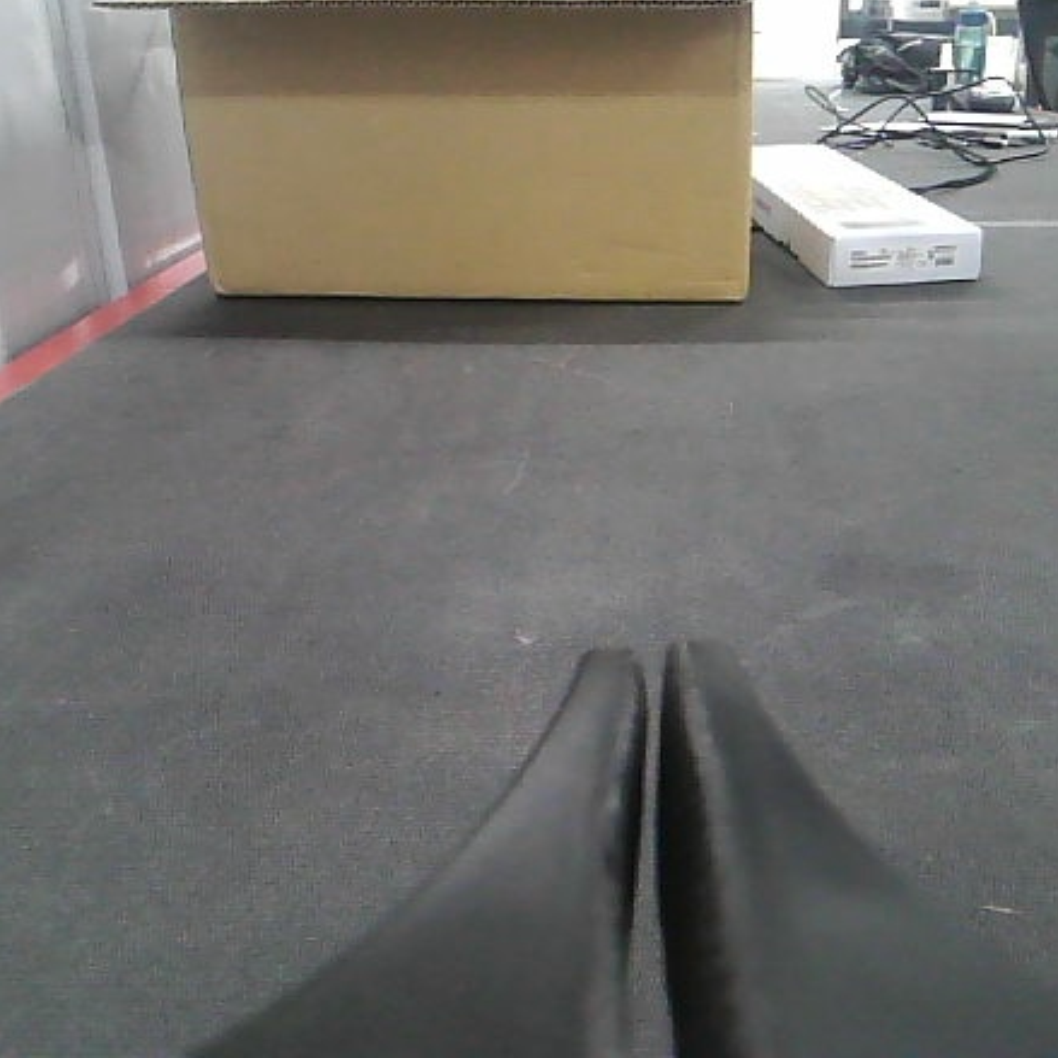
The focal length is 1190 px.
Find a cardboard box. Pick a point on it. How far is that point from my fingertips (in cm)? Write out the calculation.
Where the fingertips would meet: at (660, 724), depth ≈ 12.0 cm
Cardboard box: at (449, 143), depth ≈ 92.6 cm
Ahead = object depth - fingertip depth = 92.6 - 12.0 = 80.6 cm
Right of the fingertips ≈ -16.2 cm
Down from the fingertips ≈ -25.1 cm
Straight-line distance = sqrt(ahead^2 + right^2 + down^2) = sqrt(80.6^2 + (-16.2)^2 + (-25.1)^2) = 86.0 cm
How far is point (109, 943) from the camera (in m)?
0.329
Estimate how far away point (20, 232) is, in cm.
91.5
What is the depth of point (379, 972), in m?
0.065
